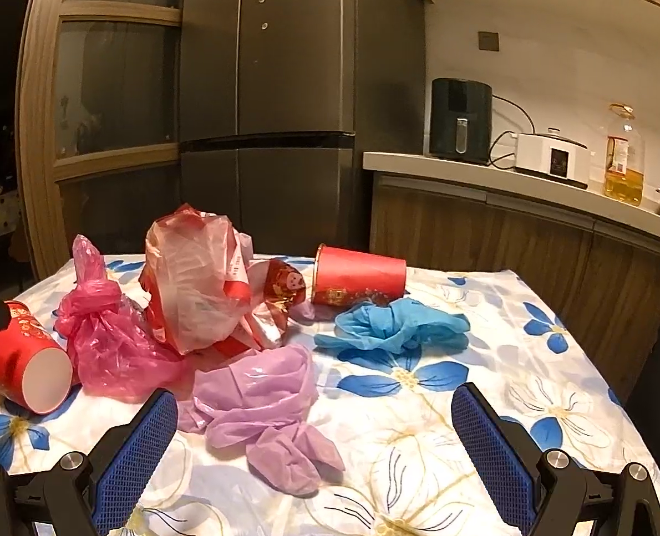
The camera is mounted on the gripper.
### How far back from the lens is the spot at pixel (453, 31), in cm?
I'd say 109.0 cm.

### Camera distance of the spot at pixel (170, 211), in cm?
127.4 cm.

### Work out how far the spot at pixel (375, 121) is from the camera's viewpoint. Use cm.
Estimated at 92.3 cm.

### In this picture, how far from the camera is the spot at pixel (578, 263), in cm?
Maybe 67.2 cm.

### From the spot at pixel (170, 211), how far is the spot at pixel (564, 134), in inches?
About 62.9 in, straight-line.

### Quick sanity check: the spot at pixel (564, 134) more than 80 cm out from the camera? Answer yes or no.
Yes

